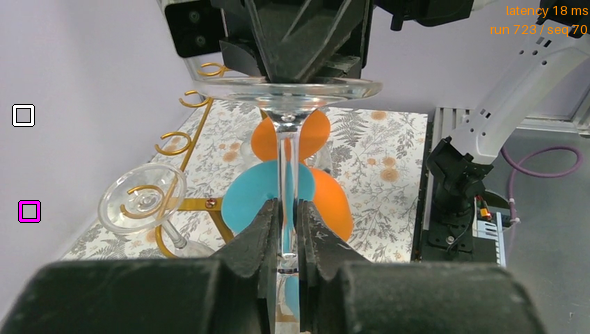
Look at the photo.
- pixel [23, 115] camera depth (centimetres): 57.1
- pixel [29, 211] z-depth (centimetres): 60.3
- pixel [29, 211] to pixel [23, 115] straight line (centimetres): 19.2
